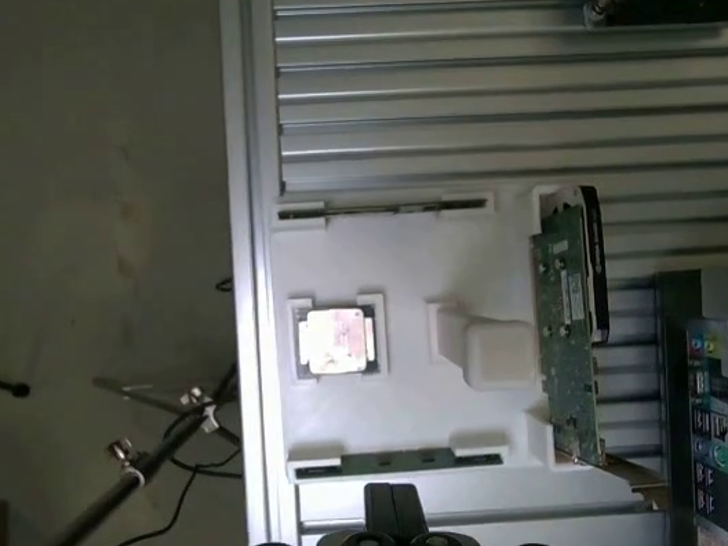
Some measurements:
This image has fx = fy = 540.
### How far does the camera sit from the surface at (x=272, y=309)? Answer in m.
~0.38 metres

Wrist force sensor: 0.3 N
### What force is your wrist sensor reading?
0.3 N

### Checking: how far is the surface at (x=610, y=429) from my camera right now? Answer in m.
~0.38 metres

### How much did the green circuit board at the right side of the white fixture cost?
I can't tell its price from a photo.

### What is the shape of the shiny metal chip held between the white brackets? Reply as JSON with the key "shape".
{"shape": "square"}

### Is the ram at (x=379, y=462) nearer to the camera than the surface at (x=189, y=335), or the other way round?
The ram at (x=379, y=462)

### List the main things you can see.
White fixture, processor chip, memory sticks, green circuit board, metal slatted table, printed box, black stand, cables

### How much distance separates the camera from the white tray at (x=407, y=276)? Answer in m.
~0.37 metres

